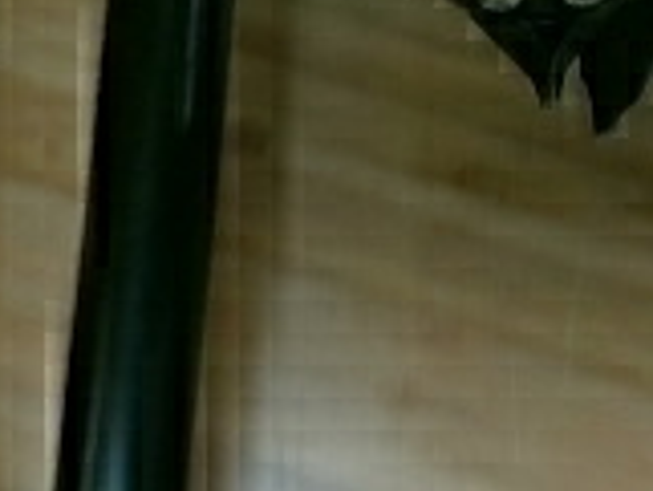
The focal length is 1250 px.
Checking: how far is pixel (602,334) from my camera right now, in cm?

Around 27.3 cm

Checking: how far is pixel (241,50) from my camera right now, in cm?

Around 28.8 cm

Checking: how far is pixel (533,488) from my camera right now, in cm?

Around 26.5 cm

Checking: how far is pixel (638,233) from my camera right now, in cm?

Around 27.9 cm

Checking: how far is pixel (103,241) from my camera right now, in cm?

Around 20.5 cm

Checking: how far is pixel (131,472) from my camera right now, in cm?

Around 19.4 cm

